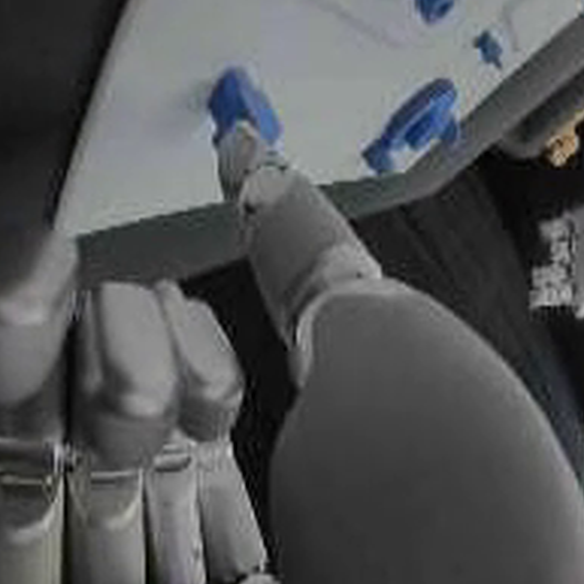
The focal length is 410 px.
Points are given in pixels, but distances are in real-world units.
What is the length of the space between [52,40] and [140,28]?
0.94 inches

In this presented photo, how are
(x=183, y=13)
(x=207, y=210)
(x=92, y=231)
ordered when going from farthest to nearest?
(x=207, y=210), (x=92, y=231), (x=183, y=13)

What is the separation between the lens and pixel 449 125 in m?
0.33

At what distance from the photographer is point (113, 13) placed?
9.7 centimetres

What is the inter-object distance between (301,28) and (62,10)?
84mm

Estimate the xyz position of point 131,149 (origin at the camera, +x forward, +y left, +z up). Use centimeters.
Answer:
(13.9, 5.8, 4.3)

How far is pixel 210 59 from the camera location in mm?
127

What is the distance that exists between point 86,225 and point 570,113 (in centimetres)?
168.1

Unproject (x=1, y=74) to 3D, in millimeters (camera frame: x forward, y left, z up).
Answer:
(85, 74, 47)

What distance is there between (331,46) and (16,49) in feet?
0.39

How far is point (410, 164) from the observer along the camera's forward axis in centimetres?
44.4

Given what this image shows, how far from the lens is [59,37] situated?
0.09 metres

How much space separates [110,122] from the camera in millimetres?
121

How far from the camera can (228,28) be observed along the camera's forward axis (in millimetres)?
120

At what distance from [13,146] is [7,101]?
0.053 ft

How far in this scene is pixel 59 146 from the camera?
120mm

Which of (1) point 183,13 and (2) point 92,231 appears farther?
(2) point 92,231

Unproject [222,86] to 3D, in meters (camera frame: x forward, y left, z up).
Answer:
(0.136, 0.024, 0.058)

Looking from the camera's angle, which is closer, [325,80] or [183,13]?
[183,13]

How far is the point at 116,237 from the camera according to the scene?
194 millimetres

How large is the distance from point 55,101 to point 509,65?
37.0 centimetres

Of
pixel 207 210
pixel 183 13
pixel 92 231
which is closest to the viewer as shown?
pixel 183 13
